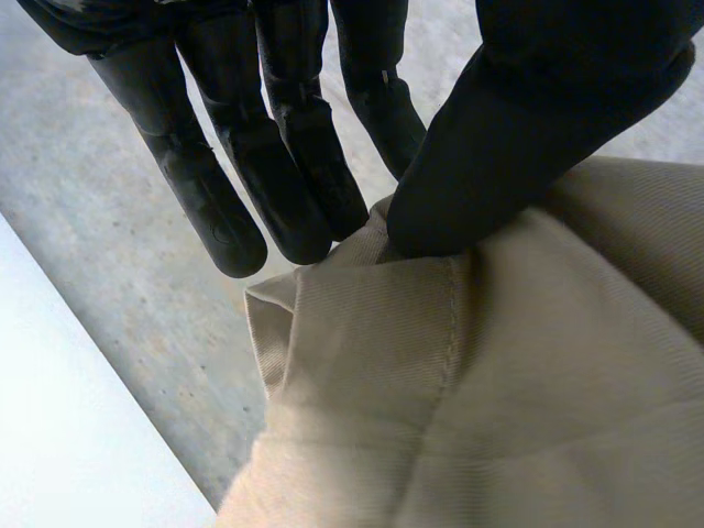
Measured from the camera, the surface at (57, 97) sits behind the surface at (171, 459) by 0.105 m.
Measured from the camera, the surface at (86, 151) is 0.706 m away.
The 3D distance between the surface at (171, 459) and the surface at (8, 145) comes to 0.575 m.
